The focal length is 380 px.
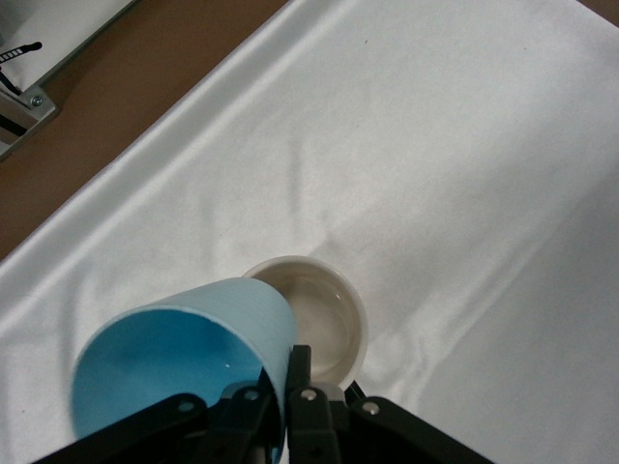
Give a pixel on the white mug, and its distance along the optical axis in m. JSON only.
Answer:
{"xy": [329, 314], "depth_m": 0.313}

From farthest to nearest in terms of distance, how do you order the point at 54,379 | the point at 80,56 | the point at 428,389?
1. the point at 80,56
2. the point at 54,379
3. the point at 428,389

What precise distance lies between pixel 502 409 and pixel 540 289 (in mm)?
101

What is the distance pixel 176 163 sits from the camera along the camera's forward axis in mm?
353

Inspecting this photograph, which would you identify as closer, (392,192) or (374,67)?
(392,192)

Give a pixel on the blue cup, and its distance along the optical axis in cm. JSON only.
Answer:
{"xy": [184, 362], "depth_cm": 18.6}

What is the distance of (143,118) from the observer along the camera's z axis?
1.205 feet

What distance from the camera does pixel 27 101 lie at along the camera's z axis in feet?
1.23

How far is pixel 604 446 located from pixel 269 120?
1.256ft

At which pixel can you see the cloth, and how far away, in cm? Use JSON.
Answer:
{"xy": [435, 145], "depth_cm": 33.9}

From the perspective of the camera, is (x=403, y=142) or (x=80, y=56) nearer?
(x=403, y=142)

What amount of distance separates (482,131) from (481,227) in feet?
0.29

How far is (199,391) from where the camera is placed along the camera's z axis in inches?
7.41

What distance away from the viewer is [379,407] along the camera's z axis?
0.359ft

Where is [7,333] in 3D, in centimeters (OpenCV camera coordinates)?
(-27.7, 8.8, 33.7)

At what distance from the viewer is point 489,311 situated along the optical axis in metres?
0.31

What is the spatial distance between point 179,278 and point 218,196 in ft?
0.27

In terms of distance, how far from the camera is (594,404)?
0.29 metres

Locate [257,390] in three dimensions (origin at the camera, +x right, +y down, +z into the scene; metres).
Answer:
(-0.018, 0.050, 0.121)

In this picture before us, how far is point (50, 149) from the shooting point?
0.37 meters
